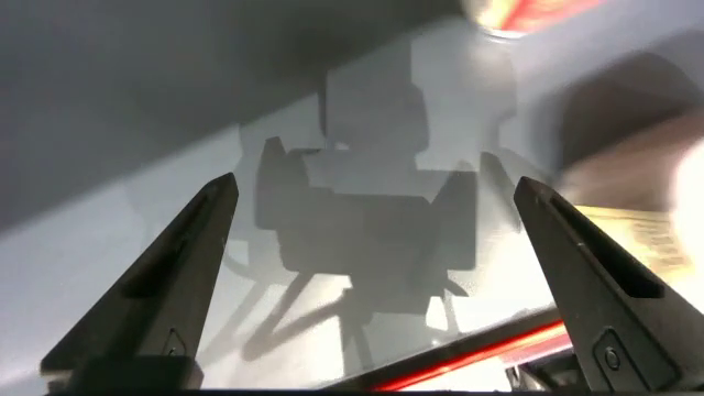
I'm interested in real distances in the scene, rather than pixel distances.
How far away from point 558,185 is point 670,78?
0.061 meters

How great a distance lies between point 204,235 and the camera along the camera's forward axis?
0.101 m

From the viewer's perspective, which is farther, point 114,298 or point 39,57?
point 39,57

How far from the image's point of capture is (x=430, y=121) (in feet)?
0.530

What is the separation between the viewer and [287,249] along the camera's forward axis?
0.170 meters

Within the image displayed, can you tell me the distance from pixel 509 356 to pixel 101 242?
0.206m

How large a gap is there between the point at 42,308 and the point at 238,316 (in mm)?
107

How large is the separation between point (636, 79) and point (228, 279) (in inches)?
7.88

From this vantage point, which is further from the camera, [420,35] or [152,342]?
[420,35]

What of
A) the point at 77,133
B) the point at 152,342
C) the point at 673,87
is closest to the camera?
the point at 152,342

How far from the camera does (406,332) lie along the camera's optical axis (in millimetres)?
164

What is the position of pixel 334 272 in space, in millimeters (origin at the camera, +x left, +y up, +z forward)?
(8, -31, 168)

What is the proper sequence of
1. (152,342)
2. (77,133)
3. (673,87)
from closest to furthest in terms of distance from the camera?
(152,342) → (673,87) → (77,133)

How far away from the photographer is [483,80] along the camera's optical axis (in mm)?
158

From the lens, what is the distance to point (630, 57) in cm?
14.9

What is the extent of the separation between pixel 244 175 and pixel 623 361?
0.501 feet

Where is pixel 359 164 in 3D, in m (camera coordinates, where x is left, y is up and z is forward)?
(-0.003, 0.019, 0.166)

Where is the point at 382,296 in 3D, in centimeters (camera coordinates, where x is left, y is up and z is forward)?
(-1.4, -4.1, 16.5)

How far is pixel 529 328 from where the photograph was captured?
0.161 meters

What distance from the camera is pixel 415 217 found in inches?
6.42

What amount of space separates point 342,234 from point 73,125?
0.149 m

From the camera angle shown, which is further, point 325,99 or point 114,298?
point 325,99

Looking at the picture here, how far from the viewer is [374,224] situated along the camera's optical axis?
0.165 m
